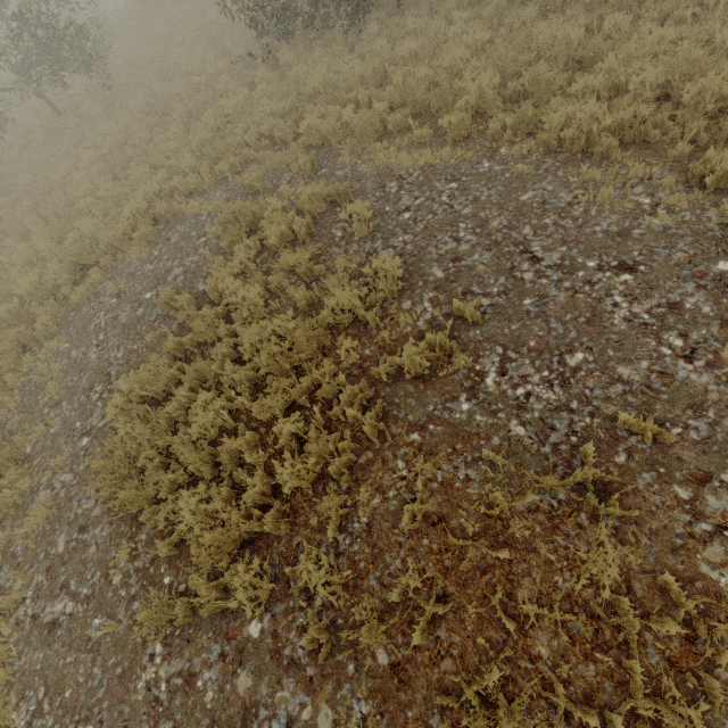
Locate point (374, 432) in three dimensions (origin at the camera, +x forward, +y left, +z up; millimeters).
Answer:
(4711, -140, -891)

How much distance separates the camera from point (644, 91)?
20.2 ft

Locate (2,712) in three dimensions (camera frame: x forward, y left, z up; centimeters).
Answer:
(438, 434, -419)

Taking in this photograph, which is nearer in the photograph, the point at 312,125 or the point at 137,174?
the point at 312,125

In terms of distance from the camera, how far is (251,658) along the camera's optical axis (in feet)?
12.8

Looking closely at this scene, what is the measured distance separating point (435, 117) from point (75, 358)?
954cm

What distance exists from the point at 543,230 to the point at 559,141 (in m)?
2.26

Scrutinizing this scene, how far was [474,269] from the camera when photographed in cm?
571

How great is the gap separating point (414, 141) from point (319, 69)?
16.8 feet

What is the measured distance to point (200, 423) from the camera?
17.3ft

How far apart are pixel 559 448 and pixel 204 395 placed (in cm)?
494

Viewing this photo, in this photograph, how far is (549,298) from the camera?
16.5ft

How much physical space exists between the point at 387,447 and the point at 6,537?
6.35 metres

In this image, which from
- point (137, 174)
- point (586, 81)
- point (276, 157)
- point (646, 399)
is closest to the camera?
point (646, 399)

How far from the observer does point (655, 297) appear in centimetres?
459

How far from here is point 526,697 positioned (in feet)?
9.41

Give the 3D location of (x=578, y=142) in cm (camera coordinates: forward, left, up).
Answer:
(627, -370, 381)

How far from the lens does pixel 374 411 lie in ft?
15.2

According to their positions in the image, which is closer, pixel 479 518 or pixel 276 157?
pixel 479 518

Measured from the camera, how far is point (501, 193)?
21.0 feet

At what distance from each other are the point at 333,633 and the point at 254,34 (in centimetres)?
2064

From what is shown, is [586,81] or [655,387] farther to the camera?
[586,81]

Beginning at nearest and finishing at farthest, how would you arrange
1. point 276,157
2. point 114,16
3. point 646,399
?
point 646,399 → point 276,157 → point 114,16
